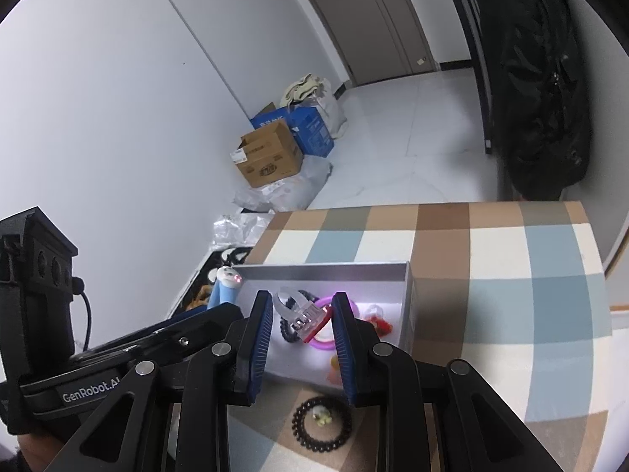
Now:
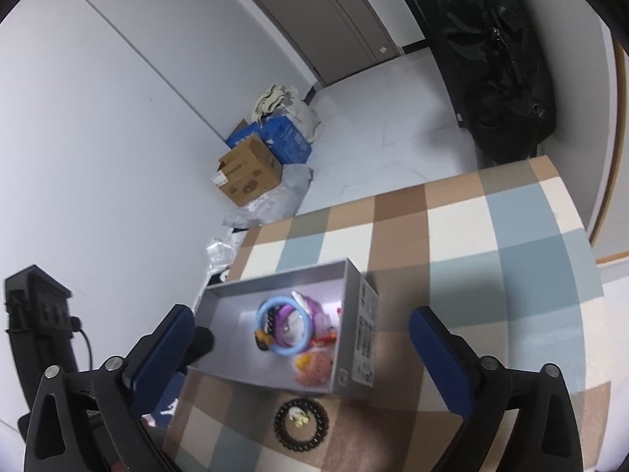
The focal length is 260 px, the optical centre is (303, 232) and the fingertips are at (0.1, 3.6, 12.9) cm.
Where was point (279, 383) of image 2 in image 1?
[304, 378]
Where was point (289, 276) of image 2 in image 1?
[331, 269]
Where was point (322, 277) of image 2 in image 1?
[375, 277]
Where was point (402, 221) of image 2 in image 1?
[445, 234]
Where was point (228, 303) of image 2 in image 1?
[254, 287]
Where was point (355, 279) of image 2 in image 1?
[409, 284]
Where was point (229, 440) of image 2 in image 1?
[236, 432]
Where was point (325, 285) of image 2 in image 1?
[378, 285]
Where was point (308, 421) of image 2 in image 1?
[331, 421]
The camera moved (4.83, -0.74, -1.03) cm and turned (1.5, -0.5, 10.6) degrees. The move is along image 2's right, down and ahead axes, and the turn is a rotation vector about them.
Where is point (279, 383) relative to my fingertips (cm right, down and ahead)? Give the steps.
Match in image 1: (304, 378)
Lens distortion: too large to triangulate
Depth ~ 21.2 cm
Right of the camera ~ -2.2 cm
Down from the camera ~ 14.1 cm
From the fingertips = (right, down, depth) - fingertips = (-2.2, 14.1, 21.2) - (0.1, 3.6, 12.9) = (-2.3, 10.5, 8.3) cm
Between the fingers? no
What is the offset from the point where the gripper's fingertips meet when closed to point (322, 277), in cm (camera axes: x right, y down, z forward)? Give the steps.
Match in image 1: (375, 277)
Lens distortion: small
Without the rotation = (375, 277) rotated by (-1.5, 0.5, -10.6) degrees = (385, 270)
Shift in x = 385 - 322 = 63 px
Pixels from centre = 385 - 303 = 82 px
Depth = (focal length * move right - pixels from centre * move ahead) / shift = (260 * 4.83 - 82 * (-1.03)) / 63 = (1255.8 - (-84.46)) / 63 = 1340.26 / 63 = 21.3 cm
Right of the camera = (x - centre x) * depth / focal length = (322 - 303) * 21.3 / 260 = 1.6 cm
Down from the camera = (y - centre y) * depth / focal length = (277 - 232) * 21.3 / 260 = 3.7 cm
From the fingertips = (right, down, depth) - fingertips = (1.6, 3.7, 21.3) - (0.1, 3.6, 12.9) = (1.5, 0.1, 8.4) cm
Between the fingers? no
